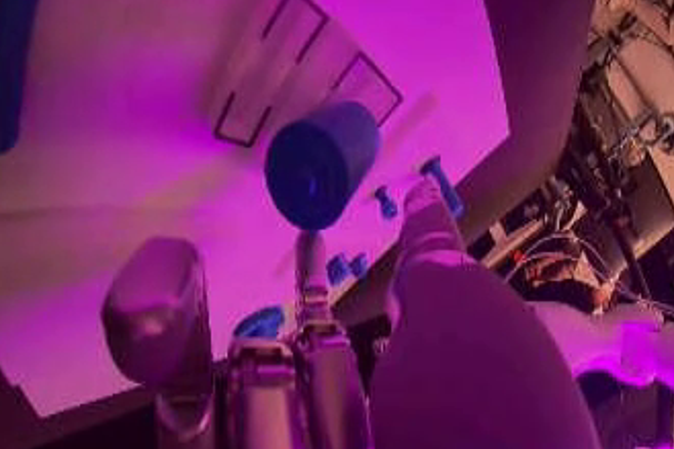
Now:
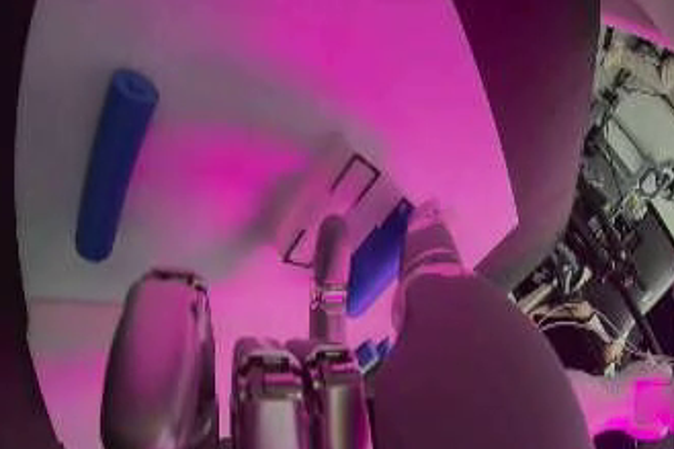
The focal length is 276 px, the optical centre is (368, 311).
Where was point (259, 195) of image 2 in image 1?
[179, 52]
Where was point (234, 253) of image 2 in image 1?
[157, 129]
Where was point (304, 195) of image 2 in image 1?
[236, 52]
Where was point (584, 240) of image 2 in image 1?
[579, 173]
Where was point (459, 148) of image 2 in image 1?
[436, 15]
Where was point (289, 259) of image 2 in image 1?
[222, 132]
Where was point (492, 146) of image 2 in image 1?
[478, 24]
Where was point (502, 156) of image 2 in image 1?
[491, 41]
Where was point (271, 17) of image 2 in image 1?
out of view
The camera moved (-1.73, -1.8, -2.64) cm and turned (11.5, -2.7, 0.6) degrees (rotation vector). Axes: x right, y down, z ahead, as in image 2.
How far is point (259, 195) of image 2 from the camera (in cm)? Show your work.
In image 1: (179, 52)
Lens distortion: too large to triangulate
Estimated depth ~ 11.2 cm
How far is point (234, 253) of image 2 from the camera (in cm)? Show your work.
In image 1: (157, 129)
Lens distortion: too large to triangulate
Estimated depth ~ 12.6 cm
